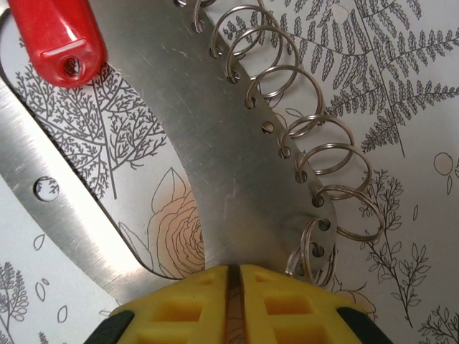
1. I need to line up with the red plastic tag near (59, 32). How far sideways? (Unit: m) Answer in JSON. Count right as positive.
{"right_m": -0.053}
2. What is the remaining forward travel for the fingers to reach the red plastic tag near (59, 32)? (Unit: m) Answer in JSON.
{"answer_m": 0.026}
